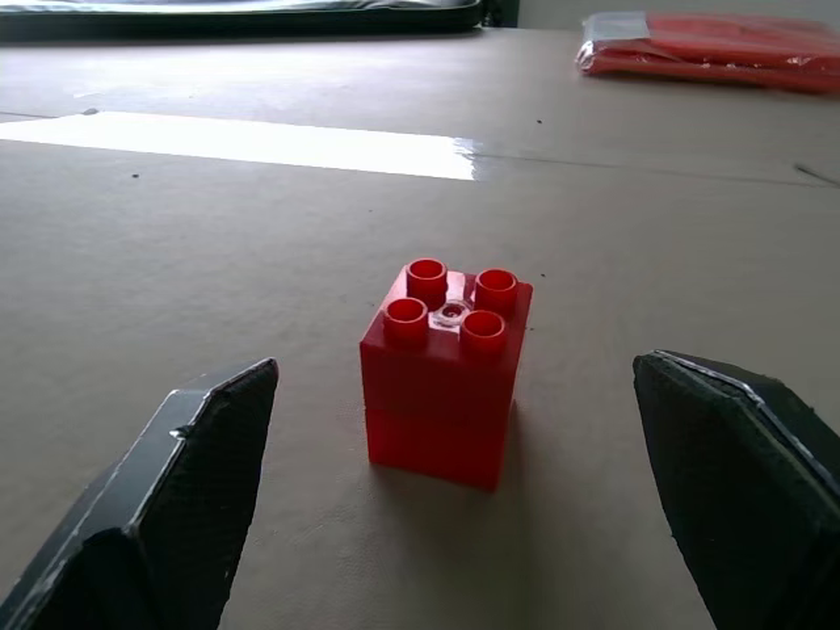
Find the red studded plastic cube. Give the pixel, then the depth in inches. (446,374), 4 in
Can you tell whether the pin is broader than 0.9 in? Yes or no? This image doesn't seem to have a pin in it.
